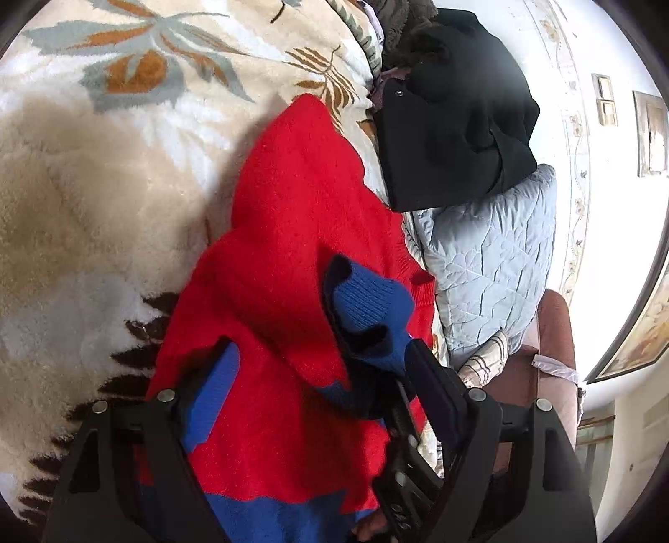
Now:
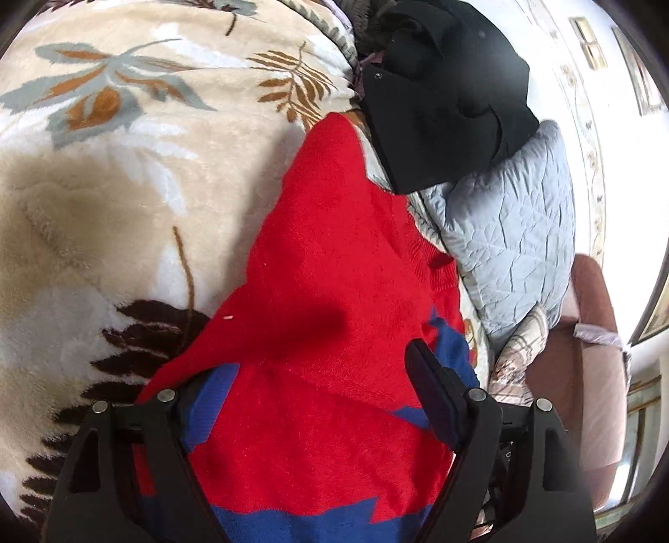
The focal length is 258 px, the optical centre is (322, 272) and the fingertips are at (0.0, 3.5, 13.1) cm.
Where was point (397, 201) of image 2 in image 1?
[394, 218]
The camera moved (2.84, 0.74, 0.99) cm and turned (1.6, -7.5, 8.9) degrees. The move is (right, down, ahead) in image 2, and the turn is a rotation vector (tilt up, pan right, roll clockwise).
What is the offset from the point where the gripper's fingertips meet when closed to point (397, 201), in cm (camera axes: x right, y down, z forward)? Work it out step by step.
Match in image 1: (394, 218)
Lens distortion: small
With the camera's turn undone = (394, 218) rotated by (-1.6, 7.5, -8.9) degrees = (422, 210)
Disparity in x = 422 - 397 = 25 px
Pixels from centre = 422 - 322 = 100 px
Depth = (focal length * move right - pixels from centre * move ahead) / disparity = (258 * 2.84 - 100 * 0.99) / 25 = (732.72 - 99) / 25 = 633.72 / 25 = 25.3 cm
Right of the camera: about 7.9 cm
Down from the camera: about -7.4 cm
Offset = (right, down, depth) - fingertips = (7.9, -7.4, 25.3) - (0.0, 3.5, 13.1) = (7.9, -10.9, 12.2) cm
Between the fingers? no
